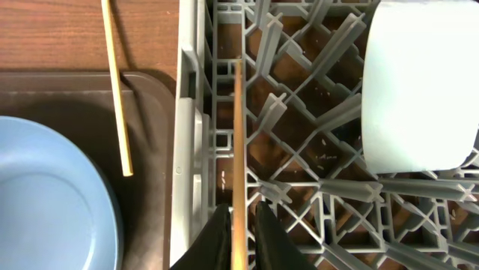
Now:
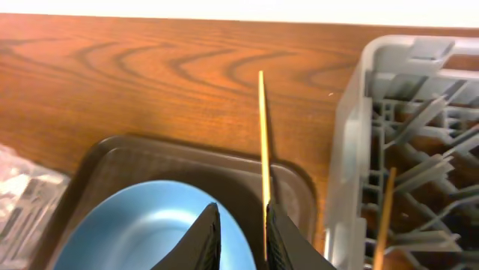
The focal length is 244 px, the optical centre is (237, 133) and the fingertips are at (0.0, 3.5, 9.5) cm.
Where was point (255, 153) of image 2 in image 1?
[107, 66]
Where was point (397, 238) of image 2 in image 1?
[257, 119]
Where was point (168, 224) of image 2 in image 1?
[16, 170]
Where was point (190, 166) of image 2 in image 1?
[28, 99]
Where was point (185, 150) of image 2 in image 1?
[15, 78]
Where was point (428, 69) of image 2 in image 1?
out of view
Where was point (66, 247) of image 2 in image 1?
out of view
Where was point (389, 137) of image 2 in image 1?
[250, 20]
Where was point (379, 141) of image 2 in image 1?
[240, 27]
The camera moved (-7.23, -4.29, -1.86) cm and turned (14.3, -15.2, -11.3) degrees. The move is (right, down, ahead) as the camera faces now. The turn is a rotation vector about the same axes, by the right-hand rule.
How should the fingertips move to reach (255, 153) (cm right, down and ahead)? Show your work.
Match in image 1: (107, 66)
Lens distortion: small
Corrected for the turn = (107, 66) rotated by (-14.3, 15.2, 11.3) degrees = (192, 117)
Shift in x = 192 - 255 = -63 px
Pixels from centre = 192 - 237 = -45 px
Depth = (focal length × move right - pixels from centre × move ahead) / shift = (244 × (-7.23) - (-45) × (-1.86)) / (-63) = (-1764.12 - 83.7) / (-63) = -1847.82 / (-63) = 29.3 cm
Right of the camera = (x - centre x) × depth / focal length = (255 - 237) × 29.3 / 244 = 2.2 cm
Down from the camera = (y - centre y) × depth / focal length = (153 - 133) × 29.3 / 244 = 2.4 cm
From the fingertips = (right, down, depth) - fingertips = (2.2, 2.4, 29.3) - (0.0, 3.5, 9.5) = (2.2, -1.1, 19.8) cm
Is that point where the fingertips would close? no
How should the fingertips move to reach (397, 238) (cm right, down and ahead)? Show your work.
Match in image 1: (257, 119)
Lens distortion: small
Corrected for the turn = (257, 119) rotated by (-14.3, 15.2, 11.3) degrees = (323, 193)
Shift in x = 323 - 397 = -74 px
Pixels from centre = 323 - 237 = 86 px
Depth = (focal length × move right - pixels from centre × move ahead) / shift = (244 × (-7.23) - 86 × (-1.86)) / (-74) = (-1764.12 - (-159.96)) / (-74) = -1604.16 / (-74) = 21.7 cm
Right of the camera ≈ 14.5 cm
Down from the camera ≈ 9.4 cm
From the fingertips = (right, down, depth) - fingertips = (14.5, 9.4, 21.7) - (0.0, 3.5, 9.5) = (14.5, 5.9, 12.2) cm
Is that point where the fingertips would close? no
